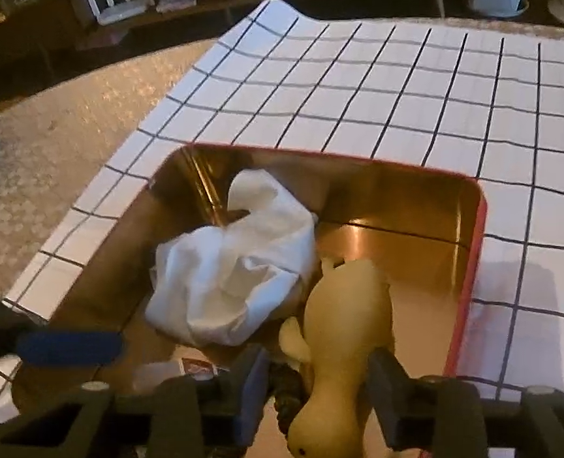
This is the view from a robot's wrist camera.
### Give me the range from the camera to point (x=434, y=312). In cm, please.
around 25.1 centimetres

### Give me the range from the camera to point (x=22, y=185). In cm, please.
around 44.2 centimetres

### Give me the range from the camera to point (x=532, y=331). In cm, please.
around 23.2 centimetres

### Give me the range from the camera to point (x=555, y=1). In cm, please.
around 144.2 centimetres

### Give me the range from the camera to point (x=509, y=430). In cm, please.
around 8.1 centimetres

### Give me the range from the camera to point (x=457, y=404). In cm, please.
around 8.2 centimetres

